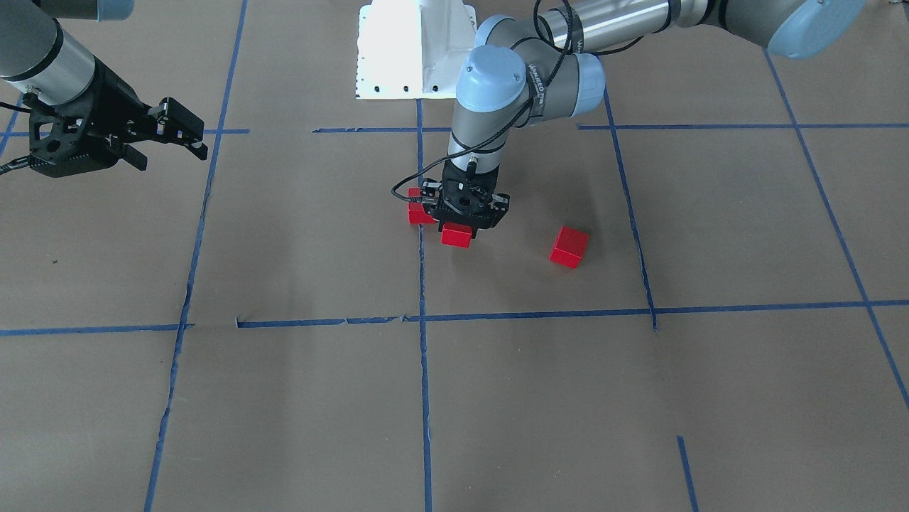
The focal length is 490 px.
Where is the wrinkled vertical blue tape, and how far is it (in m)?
(617, 153), 0.997 m
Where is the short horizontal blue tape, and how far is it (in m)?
(137, 327), 0.809 m
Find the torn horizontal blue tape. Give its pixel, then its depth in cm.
(291, 323), 82.0 cm
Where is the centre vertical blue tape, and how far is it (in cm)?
(426, 410), 77.6 cm
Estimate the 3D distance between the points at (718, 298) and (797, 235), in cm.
22.3
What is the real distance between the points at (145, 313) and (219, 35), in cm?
63.3
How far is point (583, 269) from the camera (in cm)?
88.6
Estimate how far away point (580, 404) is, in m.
0.79
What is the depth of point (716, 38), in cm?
113.6
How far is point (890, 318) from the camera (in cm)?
87.6
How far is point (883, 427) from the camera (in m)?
0.80
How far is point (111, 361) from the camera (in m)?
0.79
